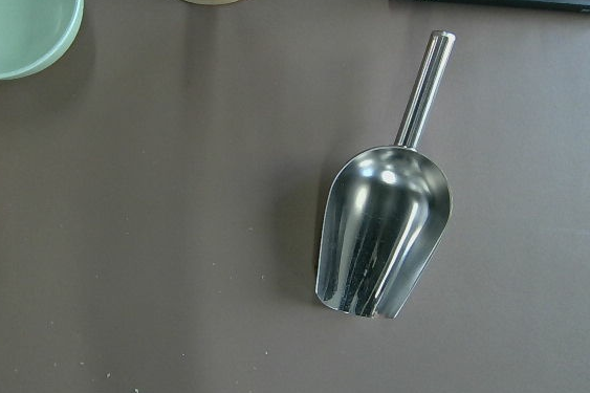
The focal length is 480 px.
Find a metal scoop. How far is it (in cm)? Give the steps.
Pixel: (388, 203)
Endpoints: (359, 154), (450, 200)
Size in pixels = √((450 − 359)² + (200 − 154)²) = 102 px
Actual size ≈ 8.1 cm
Depth = focal length × actual size / size in pixels = 480 × 8.1 / 102 = 38.1 cm
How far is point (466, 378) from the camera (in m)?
0.412
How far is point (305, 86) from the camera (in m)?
0.422
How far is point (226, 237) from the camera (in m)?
0.414
